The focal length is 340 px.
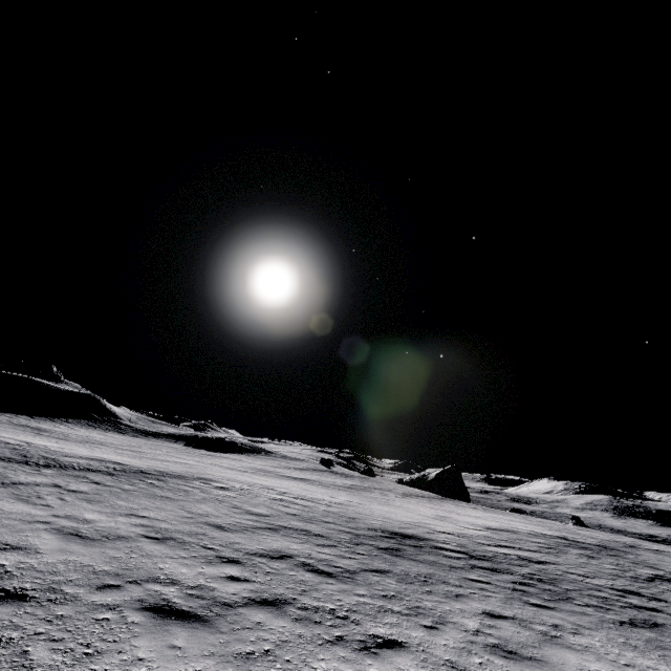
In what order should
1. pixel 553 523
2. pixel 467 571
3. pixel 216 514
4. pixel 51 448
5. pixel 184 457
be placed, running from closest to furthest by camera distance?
1. pixel 467 571
2. pixel 216 514
3. pixel 51 448
4. pixel 184 457
5. pixel 553 523

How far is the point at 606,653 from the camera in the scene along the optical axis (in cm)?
671

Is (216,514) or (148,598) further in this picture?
(216,514)

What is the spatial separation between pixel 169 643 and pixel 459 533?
59.8 ft

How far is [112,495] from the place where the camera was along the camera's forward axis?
40.0 ft

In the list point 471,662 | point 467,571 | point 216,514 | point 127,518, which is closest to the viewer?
point 471,662

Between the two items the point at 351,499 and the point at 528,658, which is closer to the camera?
the point at 528,658

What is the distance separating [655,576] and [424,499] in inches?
889

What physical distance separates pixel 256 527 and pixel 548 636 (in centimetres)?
843

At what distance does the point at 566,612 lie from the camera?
8.77 metres

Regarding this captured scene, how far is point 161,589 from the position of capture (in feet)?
19.5

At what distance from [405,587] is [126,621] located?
249 inches

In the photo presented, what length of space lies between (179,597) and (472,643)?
5.28 m

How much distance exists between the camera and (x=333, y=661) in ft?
15.6

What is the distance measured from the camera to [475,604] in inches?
320

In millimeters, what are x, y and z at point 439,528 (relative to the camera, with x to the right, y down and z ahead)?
(5850, 10847, 18812)

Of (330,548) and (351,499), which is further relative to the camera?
(351,499)

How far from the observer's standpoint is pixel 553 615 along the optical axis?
8.34 m

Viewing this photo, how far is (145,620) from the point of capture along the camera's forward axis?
4.93 metres

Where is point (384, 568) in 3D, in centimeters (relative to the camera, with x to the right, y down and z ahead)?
(139, 667, 959)

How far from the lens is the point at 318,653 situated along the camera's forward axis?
16.0ft

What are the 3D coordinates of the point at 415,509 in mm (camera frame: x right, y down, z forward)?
(6358, 13754, 26594)

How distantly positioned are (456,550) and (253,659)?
12.1m
